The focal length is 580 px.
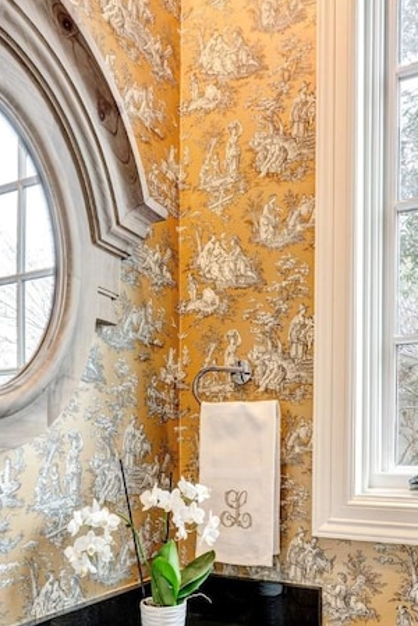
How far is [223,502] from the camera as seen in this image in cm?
129

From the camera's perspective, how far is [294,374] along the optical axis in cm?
131

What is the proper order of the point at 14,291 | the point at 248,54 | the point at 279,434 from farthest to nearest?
the point at 248,54
the point at 279,434
the point at 14,291

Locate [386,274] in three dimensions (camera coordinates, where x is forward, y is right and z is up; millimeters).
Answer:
(1368, 413, 76)

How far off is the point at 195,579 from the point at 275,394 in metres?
0.47

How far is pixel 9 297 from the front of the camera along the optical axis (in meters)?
1.05

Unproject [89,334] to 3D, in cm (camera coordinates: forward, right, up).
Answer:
(118, -24, -5)

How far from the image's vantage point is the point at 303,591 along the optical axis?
1179 mm

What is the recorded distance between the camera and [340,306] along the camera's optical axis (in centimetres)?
128

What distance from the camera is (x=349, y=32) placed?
141cm

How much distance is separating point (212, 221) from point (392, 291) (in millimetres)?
473

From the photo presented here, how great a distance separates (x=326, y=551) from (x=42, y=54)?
1.11 m

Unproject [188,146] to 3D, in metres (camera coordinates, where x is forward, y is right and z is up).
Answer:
(1.60, -0.05, 0.39)

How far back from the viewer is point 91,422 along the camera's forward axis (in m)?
1.19

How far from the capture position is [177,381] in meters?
1.47

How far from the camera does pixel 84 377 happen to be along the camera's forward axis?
47.0 inches

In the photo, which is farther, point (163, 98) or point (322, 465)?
point (163, 98)

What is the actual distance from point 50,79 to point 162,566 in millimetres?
916

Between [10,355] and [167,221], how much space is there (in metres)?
0.64

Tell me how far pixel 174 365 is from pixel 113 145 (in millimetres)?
504

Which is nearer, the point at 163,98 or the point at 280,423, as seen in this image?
the point at 280,423

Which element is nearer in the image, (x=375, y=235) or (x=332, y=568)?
(x=332, y=568)

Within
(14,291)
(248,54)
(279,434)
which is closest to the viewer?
(14,291)
